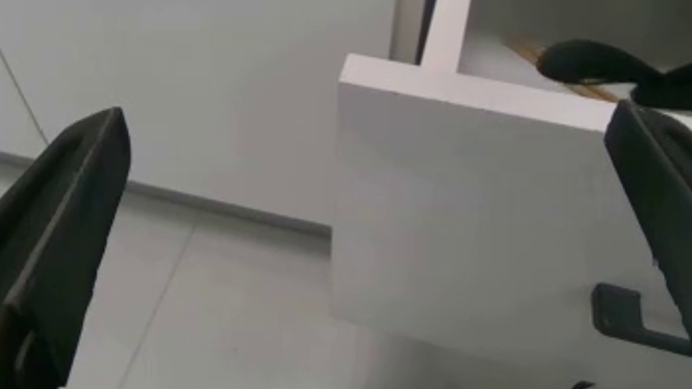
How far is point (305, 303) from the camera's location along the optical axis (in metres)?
0.766

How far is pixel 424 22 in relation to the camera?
1.580ft

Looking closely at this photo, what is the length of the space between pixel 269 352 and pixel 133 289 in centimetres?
18.4

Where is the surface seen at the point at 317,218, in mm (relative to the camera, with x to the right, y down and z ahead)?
(-31, 24, 705)

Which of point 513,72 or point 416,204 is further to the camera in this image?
point 513,72

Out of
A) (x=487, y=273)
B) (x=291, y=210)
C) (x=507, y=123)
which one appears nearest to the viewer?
(x=507, y=123)

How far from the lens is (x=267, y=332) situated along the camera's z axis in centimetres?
74.6

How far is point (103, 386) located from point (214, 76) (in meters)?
0.378

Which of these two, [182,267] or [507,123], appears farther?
[182,267]

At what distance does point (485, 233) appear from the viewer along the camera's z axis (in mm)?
292

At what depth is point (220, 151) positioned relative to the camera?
65.2 centimetres

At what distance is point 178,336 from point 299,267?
0.162 m

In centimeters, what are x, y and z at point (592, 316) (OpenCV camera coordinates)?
(12.7, 6.2, 33.8)

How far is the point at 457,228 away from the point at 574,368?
0.158m

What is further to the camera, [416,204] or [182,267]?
[182,267]

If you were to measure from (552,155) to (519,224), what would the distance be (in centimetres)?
5.1

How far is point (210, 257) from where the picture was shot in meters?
0.795

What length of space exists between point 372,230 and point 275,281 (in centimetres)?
48.9

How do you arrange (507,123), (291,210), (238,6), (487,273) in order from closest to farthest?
(507,123) < (487,273) < (238,6) < (291,210)

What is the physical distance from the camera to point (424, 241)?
30.9 centimetres

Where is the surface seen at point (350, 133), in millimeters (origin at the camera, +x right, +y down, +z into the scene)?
(2, -24, 250)

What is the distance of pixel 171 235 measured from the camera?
0.811m

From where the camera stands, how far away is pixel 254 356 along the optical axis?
2.396 ft
